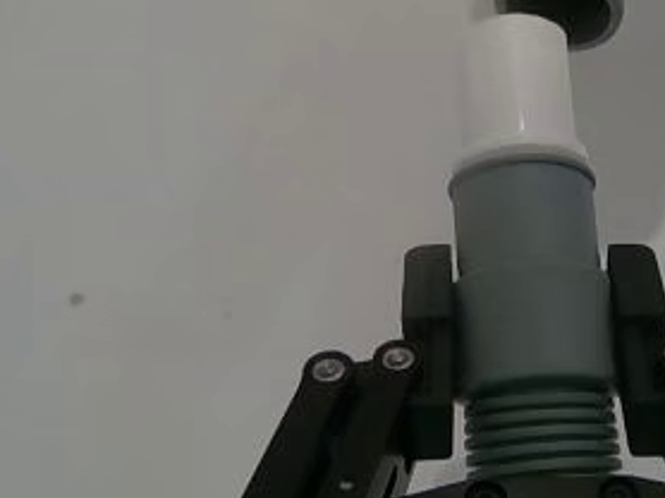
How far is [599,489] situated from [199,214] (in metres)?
0.24

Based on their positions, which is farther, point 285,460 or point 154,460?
point 154,460

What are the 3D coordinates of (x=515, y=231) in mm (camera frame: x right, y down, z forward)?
(29, -3, 150)

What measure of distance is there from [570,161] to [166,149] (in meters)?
0.22

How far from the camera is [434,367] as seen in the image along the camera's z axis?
0.15m

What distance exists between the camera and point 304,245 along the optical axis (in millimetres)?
310

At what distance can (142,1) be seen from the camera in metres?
0.39

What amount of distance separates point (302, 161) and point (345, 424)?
0.639 feet

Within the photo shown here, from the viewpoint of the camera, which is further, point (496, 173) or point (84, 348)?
point (84, 348)

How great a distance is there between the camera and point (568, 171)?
15.4 cm

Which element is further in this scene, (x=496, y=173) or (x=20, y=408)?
(x=20, y=408)

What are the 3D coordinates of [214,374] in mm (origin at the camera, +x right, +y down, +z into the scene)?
(-34, 37, 298)

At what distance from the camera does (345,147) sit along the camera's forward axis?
322 millimetres

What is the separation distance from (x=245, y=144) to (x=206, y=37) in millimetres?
57

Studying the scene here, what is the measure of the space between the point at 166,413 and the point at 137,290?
4.5cm

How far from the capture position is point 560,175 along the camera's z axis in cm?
15.3

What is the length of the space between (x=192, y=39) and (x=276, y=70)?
0.136ft

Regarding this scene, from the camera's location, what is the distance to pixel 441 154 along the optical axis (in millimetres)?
308

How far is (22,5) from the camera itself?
0.41 metres

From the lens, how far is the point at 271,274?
309 millimetres

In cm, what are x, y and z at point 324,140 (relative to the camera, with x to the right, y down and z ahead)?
(-0.2, -3.8, 32.7)
